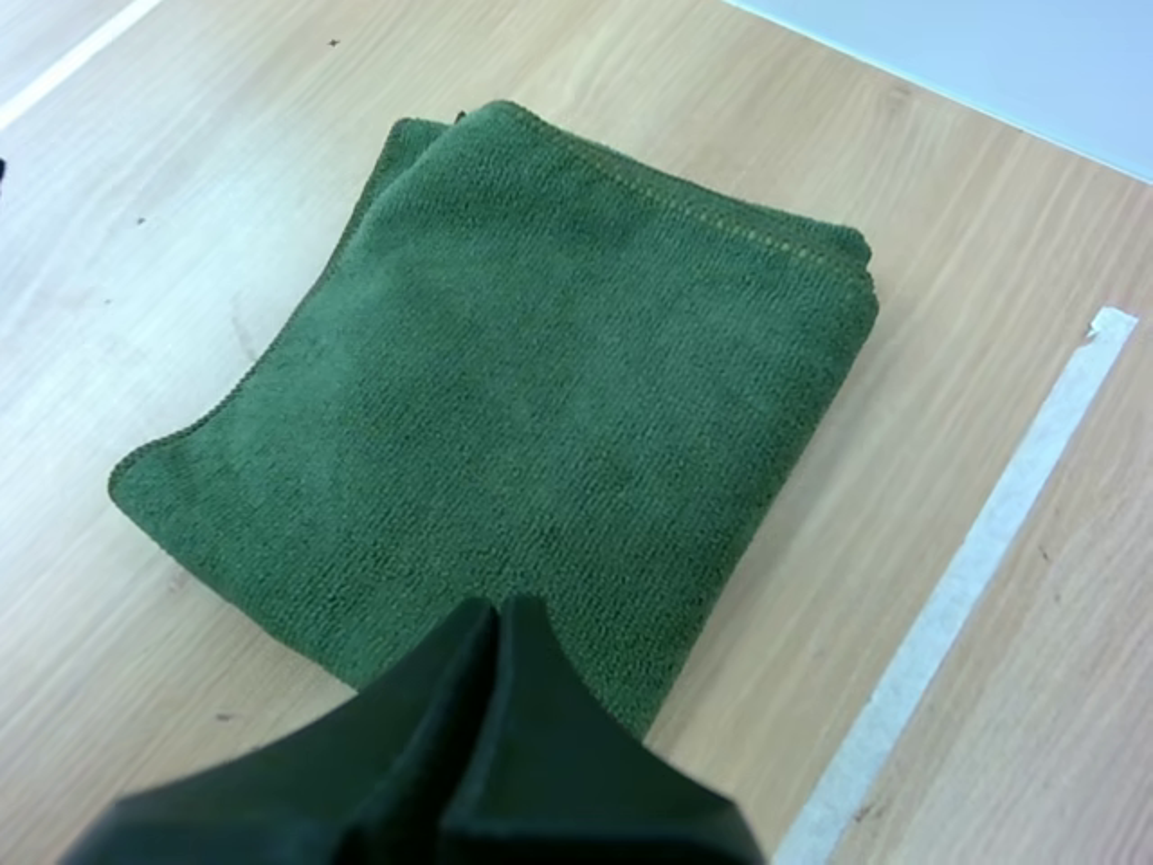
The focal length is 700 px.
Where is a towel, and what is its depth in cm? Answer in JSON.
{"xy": [523, 381], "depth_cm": 22.0}
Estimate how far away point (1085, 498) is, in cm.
22.1
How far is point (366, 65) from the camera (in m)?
0.32
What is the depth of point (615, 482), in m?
0.21
